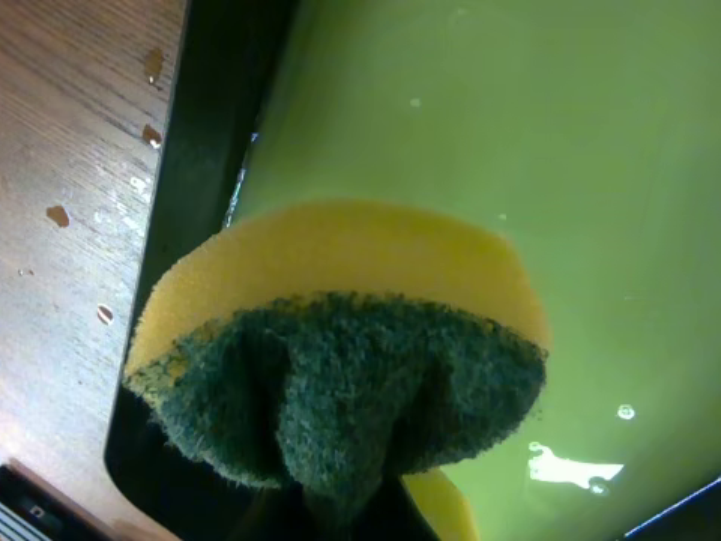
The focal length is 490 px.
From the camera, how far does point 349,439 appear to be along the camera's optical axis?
6.7 centimetres

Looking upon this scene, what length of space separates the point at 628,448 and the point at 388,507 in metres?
0.125

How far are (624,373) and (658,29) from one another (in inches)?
3.58

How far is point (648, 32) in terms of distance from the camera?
0.108 metres

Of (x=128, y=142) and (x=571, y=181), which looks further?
(x=128, y=142)

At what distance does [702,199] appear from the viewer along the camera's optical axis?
0.119 metres

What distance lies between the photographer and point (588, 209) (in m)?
0.129

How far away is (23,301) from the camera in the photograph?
0.252 metres

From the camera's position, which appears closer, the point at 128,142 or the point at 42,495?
the point at 128,142

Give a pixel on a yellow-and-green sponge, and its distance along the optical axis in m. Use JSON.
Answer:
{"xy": [338, 361], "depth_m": 0.065}

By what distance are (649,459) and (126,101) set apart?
0.211 meters

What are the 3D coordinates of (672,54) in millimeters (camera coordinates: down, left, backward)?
(-47, -68, -108)

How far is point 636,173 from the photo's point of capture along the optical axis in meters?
0.121

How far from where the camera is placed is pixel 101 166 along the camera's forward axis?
0.189 metres

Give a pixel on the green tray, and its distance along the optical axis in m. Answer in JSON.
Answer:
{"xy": [564, 166], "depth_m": 0.127}

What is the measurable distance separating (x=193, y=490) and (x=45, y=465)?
180mm

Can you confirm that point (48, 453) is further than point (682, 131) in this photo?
Yes

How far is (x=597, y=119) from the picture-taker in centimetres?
11.9

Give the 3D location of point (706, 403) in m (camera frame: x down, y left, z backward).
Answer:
(0.037, -0.097, -0.139)
